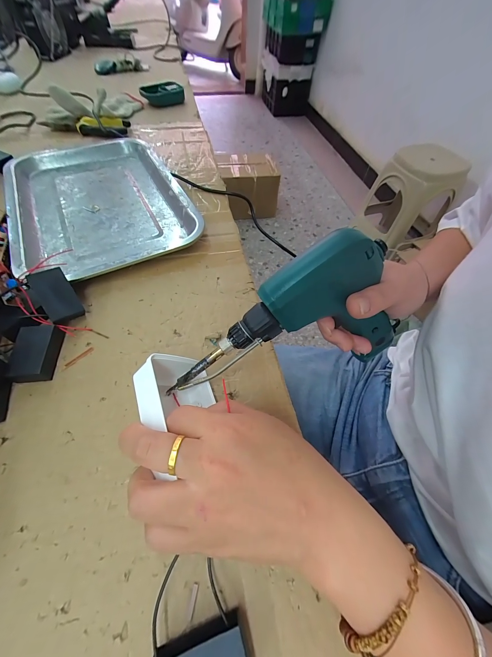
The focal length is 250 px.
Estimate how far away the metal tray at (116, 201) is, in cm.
35.0
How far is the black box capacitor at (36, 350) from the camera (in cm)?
22.4
